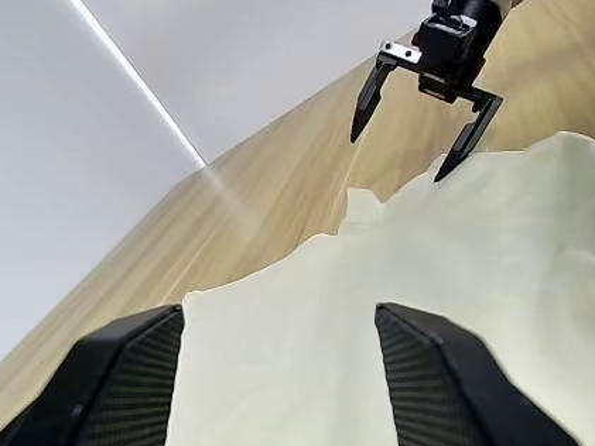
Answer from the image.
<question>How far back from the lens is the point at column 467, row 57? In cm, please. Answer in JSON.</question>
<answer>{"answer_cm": 38.2}</answer>
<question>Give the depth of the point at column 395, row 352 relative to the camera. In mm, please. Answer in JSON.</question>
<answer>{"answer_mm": 89}</answer>
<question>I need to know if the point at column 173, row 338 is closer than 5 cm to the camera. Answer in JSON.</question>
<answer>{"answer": false}</answer>
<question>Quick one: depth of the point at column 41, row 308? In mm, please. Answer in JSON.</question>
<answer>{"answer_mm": 706}</answer>
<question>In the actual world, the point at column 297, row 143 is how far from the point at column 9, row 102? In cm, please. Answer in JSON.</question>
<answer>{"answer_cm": 55.2}</answer>
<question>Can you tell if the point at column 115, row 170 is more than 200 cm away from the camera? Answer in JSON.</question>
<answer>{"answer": false}</answer>
